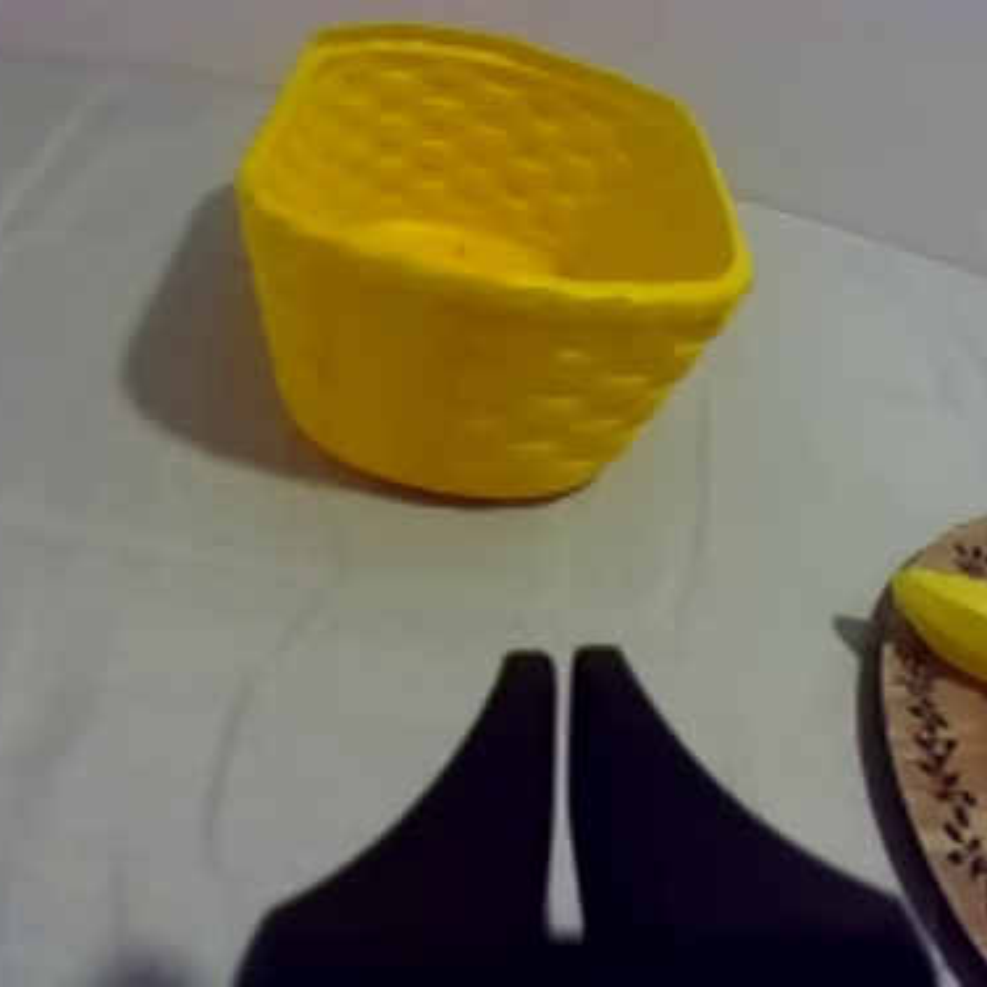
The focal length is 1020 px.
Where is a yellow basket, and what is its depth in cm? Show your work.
Pixel: (552, 339)
Edge pixels: (240, 187), (702, 346)
Size in the image = sqrt((702 - 240)^2 + (346 - 187)^2) = 489 px
Actual size: about 18.0 cm
Distance = focal length * actual size / size in the image = 1020 * 18.0 / 489 = 37.5 cm
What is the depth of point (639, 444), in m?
0.476
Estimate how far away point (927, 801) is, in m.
0.338
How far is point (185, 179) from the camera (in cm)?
56.2
